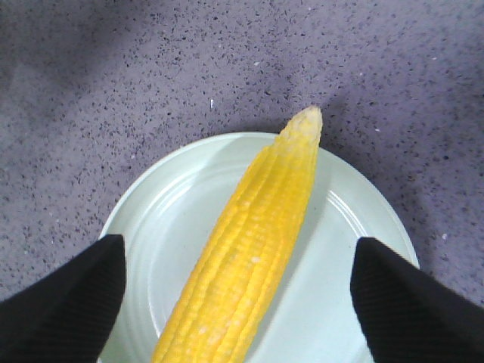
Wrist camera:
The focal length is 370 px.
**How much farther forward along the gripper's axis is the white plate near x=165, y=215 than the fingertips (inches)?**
About 5 inches, forward only.

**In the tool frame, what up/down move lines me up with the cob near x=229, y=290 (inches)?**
In the gripper's frame, the vertical correction needed to align with the cob near x=229, y=290 is 2 inches down.

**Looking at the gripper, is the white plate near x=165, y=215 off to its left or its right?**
Pretty sure it's left.

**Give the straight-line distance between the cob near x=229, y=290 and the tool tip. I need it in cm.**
The gap is 8 centimetres.

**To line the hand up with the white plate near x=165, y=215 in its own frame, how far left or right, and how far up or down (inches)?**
It's 2 inches to the left and 2 inches down.

